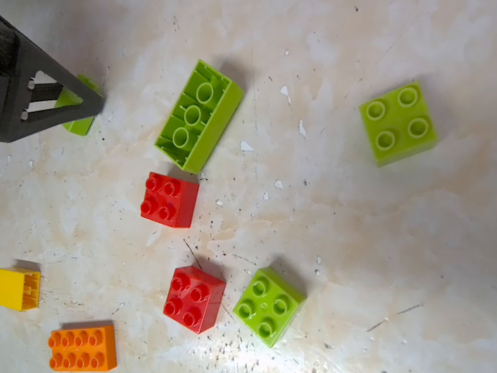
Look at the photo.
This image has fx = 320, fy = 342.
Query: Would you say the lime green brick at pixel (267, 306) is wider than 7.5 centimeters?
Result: no
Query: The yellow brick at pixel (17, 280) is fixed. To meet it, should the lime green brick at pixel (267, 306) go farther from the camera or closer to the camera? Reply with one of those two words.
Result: farther
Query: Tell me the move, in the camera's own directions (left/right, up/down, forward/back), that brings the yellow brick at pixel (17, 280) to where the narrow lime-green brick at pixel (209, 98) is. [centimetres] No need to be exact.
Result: right 19 centimeters, then up 13 centimeters, then back 7 centimeters
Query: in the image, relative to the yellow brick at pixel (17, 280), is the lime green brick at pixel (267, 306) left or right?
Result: right
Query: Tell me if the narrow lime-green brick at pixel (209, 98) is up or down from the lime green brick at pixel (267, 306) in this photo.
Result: up
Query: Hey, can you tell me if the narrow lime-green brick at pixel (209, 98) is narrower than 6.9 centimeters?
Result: yes
